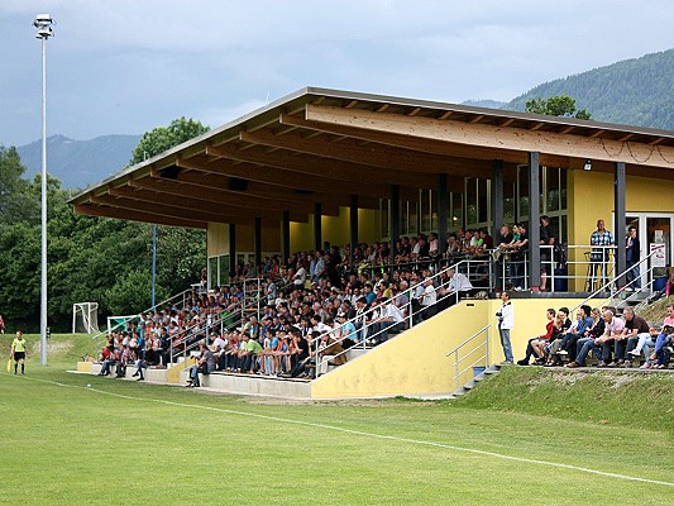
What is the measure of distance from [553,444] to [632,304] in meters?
11.9

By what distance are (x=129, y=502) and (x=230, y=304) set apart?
31063mm

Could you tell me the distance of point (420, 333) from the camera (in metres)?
28.6

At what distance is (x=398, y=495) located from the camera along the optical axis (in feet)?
36.6

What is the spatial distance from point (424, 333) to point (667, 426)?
10.2 meters

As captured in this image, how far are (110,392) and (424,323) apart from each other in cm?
793

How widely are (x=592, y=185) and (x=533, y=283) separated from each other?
150 inches

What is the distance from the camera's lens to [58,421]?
66.7 feet

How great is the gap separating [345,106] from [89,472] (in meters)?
15.4

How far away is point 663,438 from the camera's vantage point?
58.1ft

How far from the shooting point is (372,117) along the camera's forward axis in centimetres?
2754

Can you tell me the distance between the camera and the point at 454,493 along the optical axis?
1122 centimetres

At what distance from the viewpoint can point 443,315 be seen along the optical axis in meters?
28.8

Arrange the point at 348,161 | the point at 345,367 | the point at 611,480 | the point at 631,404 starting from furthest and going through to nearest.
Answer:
the point at 348,161
the point at 345,367
the point at 631,404
the point at 611,480

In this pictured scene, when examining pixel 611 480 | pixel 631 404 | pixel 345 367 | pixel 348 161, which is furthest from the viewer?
pixel 348 161

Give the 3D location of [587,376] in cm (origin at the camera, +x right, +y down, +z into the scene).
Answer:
(437, 215, 2253)

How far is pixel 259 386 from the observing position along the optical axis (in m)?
30.1

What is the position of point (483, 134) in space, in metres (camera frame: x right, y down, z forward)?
(3.26, -2.63, 28.74)

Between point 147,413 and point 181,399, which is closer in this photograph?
point 147,413

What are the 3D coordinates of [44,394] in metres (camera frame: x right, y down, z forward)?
(-6.72, 3.24, 29.82)

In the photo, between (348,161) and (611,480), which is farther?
(348,161)

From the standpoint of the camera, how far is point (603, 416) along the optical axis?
20.6 meters

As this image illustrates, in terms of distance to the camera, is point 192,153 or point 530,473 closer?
point 530,473
